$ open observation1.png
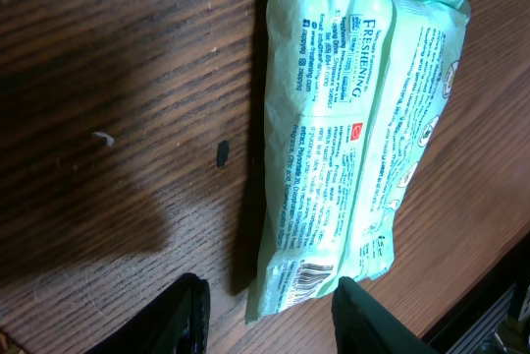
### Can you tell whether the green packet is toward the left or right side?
right

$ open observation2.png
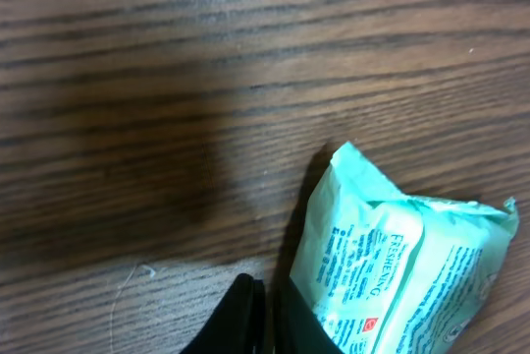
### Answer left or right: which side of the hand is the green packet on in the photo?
right

